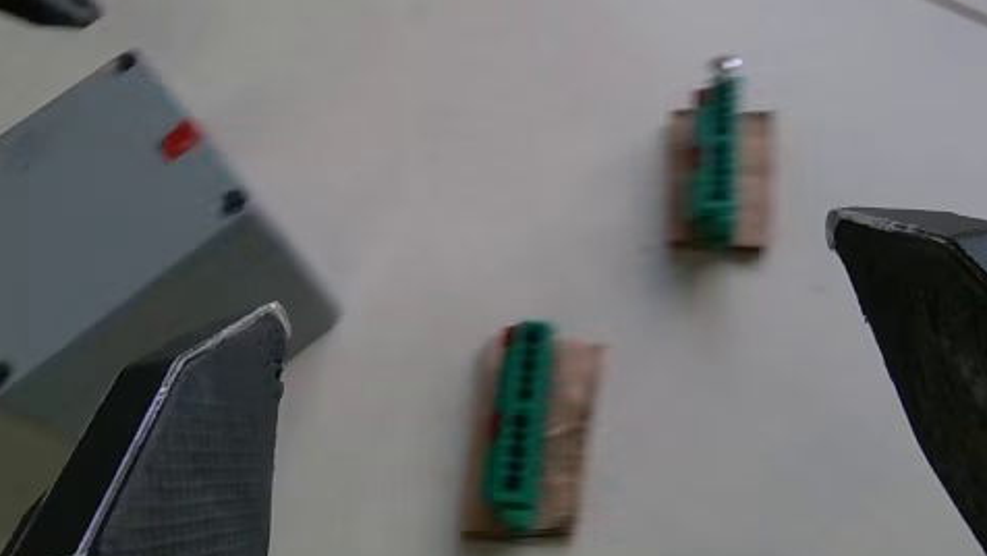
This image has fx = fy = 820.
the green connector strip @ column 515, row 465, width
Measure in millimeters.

About 12 millimeters across.

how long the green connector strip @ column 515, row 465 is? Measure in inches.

About 1.9 inches, I think.

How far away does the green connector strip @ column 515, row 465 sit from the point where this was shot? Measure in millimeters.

Roughly 186 millimeters from the viewpoint.

